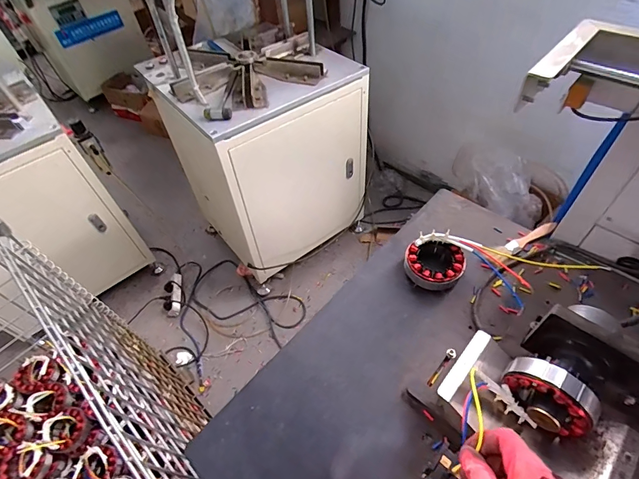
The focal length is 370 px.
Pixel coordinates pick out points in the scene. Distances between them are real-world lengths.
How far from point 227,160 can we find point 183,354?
79.1cm

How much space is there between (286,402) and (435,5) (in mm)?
1561

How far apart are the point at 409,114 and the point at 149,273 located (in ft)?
4.630

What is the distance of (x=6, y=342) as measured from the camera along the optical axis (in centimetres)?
84.1

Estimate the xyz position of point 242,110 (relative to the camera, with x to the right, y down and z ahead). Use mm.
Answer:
(-206, -345, 978)

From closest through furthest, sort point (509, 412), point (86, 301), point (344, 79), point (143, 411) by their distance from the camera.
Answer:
point (509, 412), point (143, 411), point (86, 301), point (344, 79)

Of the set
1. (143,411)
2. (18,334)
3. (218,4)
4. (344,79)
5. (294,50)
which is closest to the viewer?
(143,411)

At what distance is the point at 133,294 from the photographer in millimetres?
1580

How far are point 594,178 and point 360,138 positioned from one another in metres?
0.844

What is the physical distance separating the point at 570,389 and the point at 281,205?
1.014 meters

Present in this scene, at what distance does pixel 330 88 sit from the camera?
3.553ft

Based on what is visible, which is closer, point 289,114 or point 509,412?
point 509,412

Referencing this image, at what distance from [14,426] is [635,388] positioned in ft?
3.711

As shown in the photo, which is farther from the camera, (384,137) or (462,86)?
(384,137)

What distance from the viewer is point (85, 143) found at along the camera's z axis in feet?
3.870

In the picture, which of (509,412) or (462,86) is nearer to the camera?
(509,412)

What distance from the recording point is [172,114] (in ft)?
3.738

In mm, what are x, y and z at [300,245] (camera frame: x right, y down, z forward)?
(-74, 22, 1431)

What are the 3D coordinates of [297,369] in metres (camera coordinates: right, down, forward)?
(-0.030, 0.178, 0.501)

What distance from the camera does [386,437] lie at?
0.442 metres

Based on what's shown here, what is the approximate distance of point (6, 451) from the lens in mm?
798

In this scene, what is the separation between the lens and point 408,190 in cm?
184.9

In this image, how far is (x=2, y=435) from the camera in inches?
32.36
